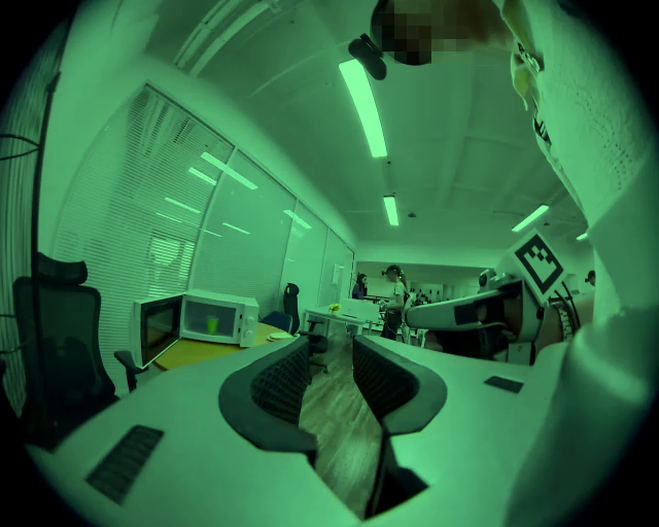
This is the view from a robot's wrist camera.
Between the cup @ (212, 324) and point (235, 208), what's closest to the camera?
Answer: The cup @ (212, 324)
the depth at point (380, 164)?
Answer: 2.88 meters
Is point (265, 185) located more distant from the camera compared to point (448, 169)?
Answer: Nope
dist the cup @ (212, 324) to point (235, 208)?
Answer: 1.17 meters
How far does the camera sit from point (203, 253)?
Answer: 1.15 meters
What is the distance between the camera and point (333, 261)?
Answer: 3.67 meters
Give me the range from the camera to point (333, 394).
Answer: 1.51 meters
